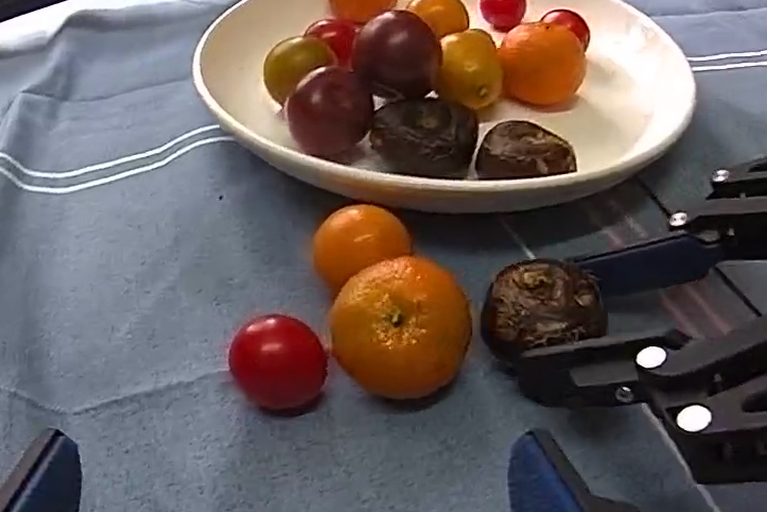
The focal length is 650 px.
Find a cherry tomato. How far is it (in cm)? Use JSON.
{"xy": [276, 359], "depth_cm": 19.0}
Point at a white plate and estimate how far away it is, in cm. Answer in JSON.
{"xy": [634, 105], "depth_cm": 29.1}
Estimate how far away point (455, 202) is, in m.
0.229
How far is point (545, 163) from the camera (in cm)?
22.9
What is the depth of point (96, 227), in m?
0.279
